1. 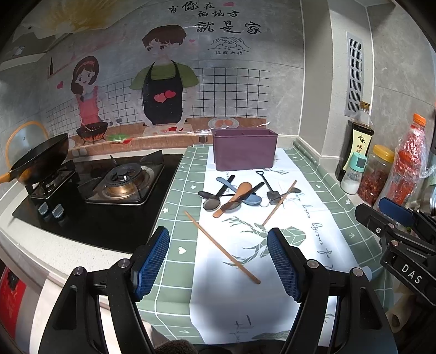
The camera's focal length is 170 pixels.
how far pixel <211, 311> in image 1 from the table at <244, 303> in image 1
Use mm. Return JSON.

{"answer_mm": 48}

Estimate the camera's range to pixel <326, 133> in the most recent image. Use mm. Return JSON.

{"answer_mm": 443}

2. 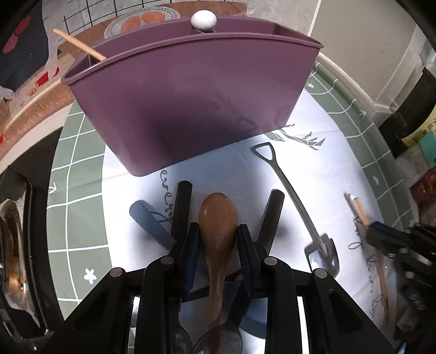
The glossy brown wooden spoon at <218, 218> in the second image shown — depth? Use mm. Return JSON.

{"answer_mm": 115}

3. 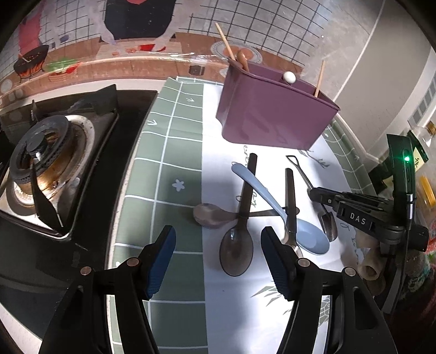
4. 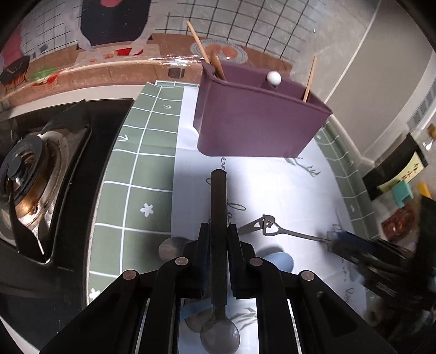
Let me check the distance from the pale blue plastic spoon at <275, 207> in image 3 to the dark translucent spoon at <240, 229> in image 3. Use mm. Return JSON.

{"answer_mm": 55}

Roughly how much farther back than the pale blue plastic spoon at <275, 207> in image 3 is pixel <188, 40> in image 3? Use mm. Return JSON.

{"answer_mm": 79}

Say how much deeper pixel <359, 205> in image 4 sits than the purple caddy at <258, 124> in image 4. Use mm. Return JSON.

{"answer_mm": 62}

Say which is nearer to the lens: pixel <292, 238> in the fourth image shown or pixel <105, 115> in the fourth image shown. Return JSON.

{"answer": "pixel <292, 238> in the fourth image shown"}

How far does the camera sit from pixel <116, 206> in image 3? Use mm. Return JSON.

{"answer_mm": 145}

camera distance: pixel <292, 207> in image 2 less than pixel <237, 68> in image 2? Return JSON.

{"answer": false}

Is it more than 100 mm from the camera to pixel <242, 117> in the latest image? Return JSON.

{"answer": true}

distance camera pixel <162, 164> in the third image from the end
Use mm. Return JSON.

{"answer_mm": 142}

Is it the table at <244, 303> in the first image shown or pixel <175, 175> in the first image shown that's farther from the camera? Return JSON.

{"answer": "pixel <175, 175> in the first image shown"}

